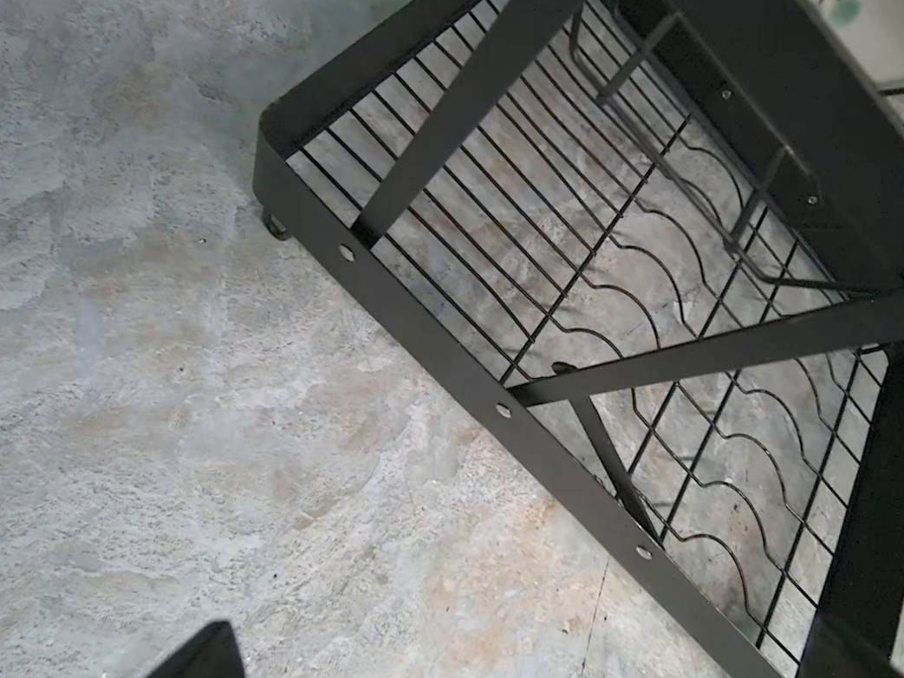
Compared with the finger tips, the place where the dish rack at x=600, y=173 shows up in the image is higher.
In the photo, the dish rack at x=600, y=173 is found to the right of the gripper.
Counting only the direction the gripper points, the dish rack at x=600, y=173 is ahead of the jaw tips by 13.1 inches.
